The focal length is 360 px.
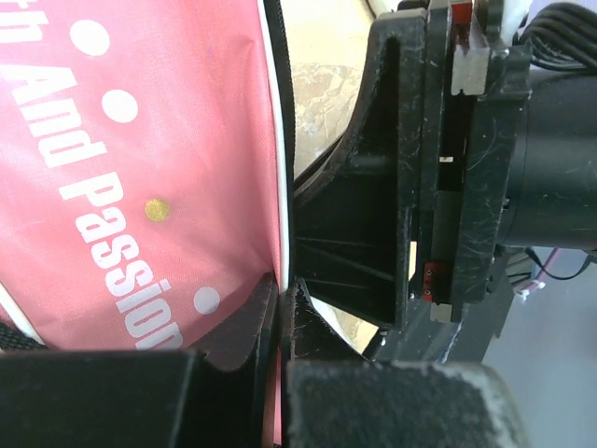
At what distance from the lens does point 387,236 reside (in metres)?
0.126

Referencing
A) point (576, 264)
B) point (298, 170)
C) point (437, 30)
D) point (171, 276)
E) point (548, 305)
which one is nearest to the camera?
point (437, 30)

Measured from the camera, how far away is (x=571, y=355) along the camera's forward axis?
1.620 feet

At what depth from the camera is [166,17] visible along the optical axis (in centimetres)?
13.2

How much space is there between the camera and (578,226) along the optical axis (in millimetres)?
101

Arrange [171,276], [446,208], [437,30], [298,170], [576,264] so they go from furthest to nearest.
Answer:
[576,264], [298,170], [171,276], [446,208], [437,30]

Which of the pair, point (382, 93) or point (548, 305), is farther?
point (548, 305)

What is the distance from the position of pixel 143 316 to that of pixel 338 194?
8.0cm

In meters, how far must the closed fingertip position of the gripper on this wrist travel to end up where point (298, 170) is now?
0.093

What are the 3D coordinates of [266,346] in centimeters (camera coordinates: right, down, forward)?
(-0.9, 2.9, 8.8)

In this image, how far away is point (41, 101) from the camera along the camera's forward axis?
4.50 inches

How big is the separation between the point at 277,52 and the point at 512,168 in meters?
0.080

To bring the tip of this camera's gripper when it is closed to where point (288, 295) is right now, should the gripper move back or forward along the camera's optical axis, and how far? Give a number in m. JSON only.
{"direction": "back", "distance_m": 0.026}

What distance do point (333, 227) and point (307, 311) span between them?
38 mm

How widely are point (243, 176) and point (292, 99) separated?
1.30 inches

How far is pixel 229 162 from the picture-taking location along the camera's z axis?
0.449 ft

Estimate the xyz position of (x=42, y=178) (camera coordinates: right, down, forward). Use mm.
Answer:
(-82, -15, 113)

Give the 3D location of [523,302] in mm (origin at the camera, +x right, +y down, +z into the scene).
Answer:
(249, 86, 409)

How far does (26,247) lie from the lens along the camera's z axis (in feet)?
0.362

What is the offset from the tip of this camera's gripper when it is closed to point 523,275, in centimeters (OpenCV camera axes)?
(25.6, 3.1, 25.9)

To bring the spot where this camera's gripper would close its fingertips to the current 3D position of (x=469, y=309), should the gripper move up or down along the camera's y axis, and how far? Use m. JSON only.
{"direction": "down", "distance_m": 0.050}

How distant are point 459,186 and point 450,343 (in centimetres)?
23.6

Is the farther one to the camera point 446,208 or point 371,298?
point 371,298

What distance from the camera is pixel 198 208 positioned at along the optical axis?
136 mm

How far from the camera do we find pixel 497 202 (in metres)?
0.095

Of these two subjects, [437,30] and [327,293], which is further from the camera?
[327,293]

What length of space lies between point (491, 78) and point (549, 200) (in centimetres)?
4.3
